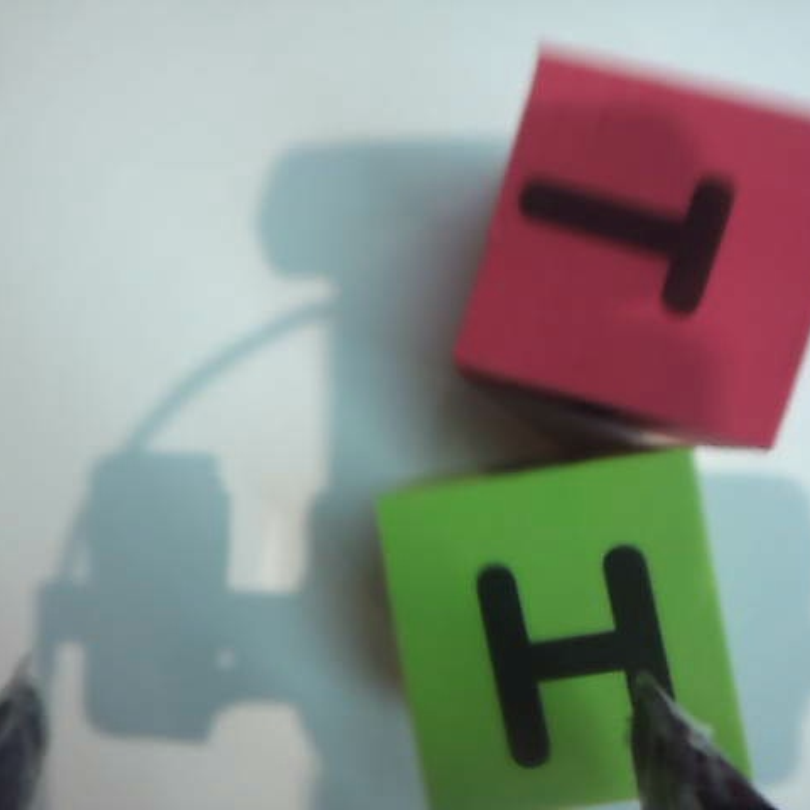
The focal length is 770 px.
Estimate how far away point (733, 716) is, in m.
0.117
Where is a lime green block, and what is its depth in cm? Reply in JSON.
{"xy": [549, 523], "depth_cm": 12.1}
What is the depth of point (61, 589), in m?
0.182
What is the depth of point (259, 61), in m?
0.175
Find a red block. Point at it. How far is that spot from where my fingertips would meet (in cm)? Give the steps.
Where the fingertips would meet: pixel (334, 701), depth ≈ 9.6 cm
Red block: pixel (669, 223), depth ≈ 11.6 cm
Ahead = object depth - fingertip depth = 11.6 - 9.6 = 2.0 cm
Right of the fingertips ≈ 4.9 cm
Down from the fingertips ≈ -6.4 cm
Distance = sqrt(ahead^2 + right^2 + down^2) = sqrt(2.0^2 + 4.9^2 + (-6.4)^2) = 8.3 cm
